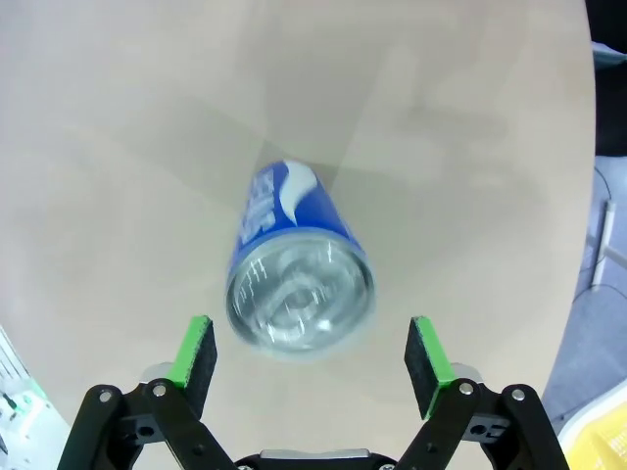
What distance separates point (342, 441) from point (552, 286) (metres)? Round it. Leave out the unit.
0.28
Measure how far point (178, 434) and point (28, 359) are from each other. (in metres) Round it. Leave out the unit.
0.34
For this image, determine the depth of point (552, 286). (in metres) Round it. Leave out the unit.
0.30
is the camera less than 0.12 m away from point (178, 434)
yes
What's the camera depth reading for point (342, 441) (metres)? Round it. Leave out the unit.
0.35
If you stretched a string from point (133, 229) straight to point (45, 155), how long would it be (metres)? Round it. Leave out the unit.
0.09
